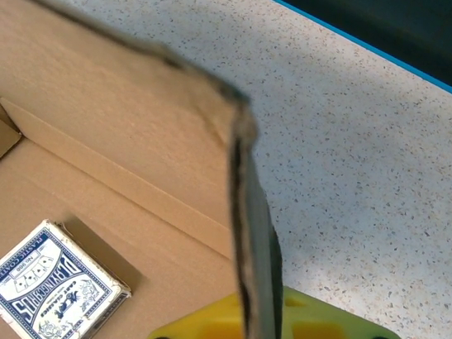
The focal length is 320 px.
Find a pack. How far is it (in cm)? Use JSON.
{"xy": [59, 290], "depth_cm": 23.5}
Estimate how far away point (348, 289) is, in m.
0.261
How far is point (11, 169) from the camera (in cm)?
29.8
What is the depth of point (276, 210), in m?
0.287
